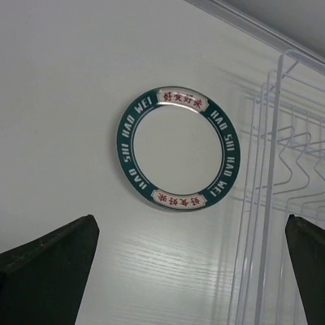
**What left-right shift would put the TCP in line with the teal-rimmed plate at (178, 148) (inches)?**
1.1 inches to the left

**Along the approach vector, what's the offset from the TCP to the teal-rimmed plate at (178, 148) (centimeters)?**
24.6 centimeters

